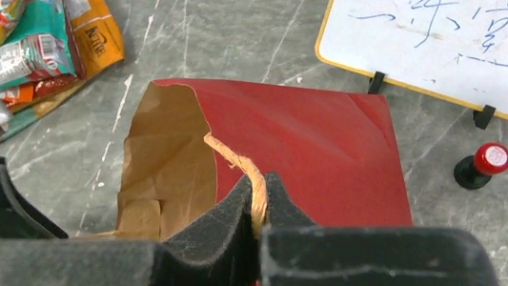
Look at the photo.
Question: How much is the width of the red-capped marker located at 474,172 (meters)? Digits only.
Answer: 0.033

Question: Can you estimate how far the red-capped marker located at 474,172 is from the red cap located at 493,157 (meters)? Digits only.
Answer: 0.044

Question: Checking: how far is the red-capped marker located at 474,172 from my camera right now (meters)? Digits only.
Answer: 0.453

